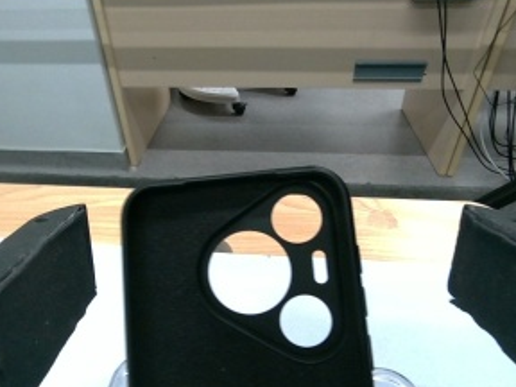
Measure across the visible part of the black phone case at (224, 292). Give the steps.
Actual size ≈ 7.8 cm
Opposite edges: (126, 297), (361, 287)
Apparent size = √((361 − 126)² + (297 − 287)²) = 235 px
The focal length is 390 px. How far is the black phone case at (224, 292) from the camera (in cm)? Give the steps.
Depth = focal length × actual size ÷ apparent size = 390 × 7.8 ÷ 235 = 12.9 cm
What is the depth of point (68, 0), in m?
1.166
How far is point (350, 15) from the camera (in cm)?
111.6
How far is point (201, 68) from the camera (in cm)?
127.9
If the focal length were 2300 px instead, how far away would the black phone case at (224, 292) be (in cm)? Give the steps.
Depth = focal length × actual size ÷ apparent size = 2300 × 7.8 ÷ 235 = 76.3 cm
